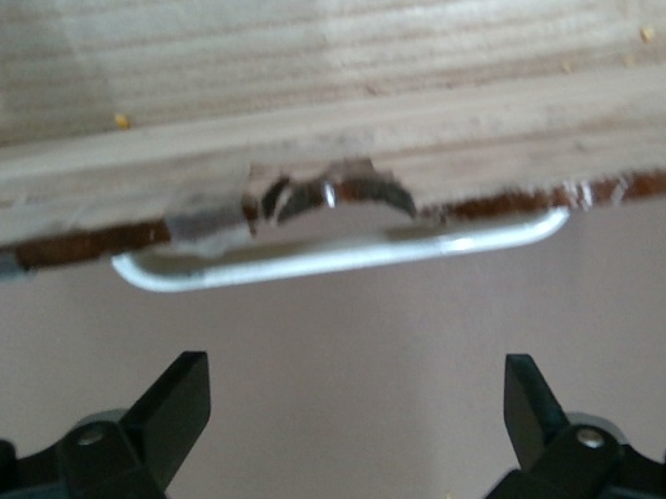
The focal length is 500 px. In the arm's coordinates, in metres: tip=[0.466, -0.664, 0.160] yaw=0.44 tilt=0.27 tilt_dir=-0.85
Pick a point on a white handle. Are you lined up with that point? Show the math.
White handle: pixel (345, 255)
Going straight down, the gripper lands at: (352, 246)
Gap right in the image ≈ -0.003 m
Gap up in the image ≈ -0.005 m
Image right, in the arm's axes = (cos(yaw), sin(yaw)) = (cos(0.44), sin(0.44)) = (0.905, 0.426)
Image up, in the arm's axes = (-sin(yaw), cos(yaw)) = (-0.426, 0.905)
Move = gap right · image right + gap up · image up = -0.003 · (0.905, 0.426) + (-0.005) · (-0.426, 0.905) = (-0.001, -0.006) m
New position = tip + move = (0.466, -0.664) + (-0.001, -0.006) = (0.465, -0.670) m
Length of the move = √((-0.001)² + (-0.006)²) = 0.006 m
Lined up (within 0.02 m)? 0.006 < 0.02, so yes
